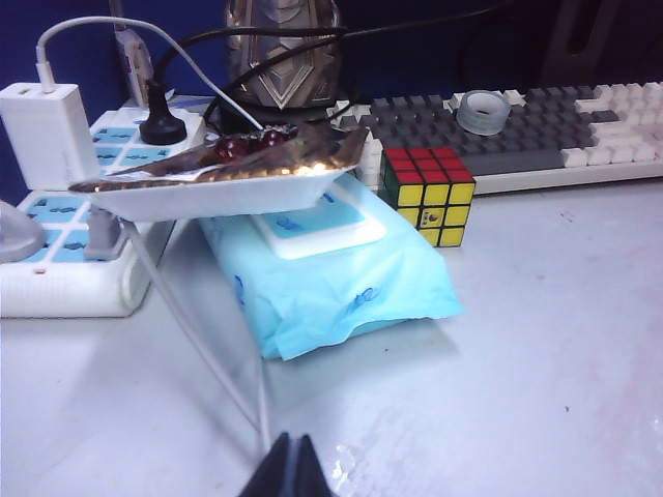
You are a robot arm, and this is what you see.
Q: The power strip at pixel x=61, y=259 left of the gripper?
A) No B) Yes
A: B
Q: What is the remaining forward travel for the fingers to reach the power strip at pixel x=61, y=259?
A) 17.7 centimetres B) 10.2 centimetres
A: A
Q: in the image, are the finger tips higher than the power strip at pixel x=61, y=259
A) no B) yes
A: A
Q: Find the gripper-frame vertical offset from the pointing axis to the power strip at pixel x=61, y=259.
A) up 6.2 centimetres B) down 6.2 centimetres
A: B
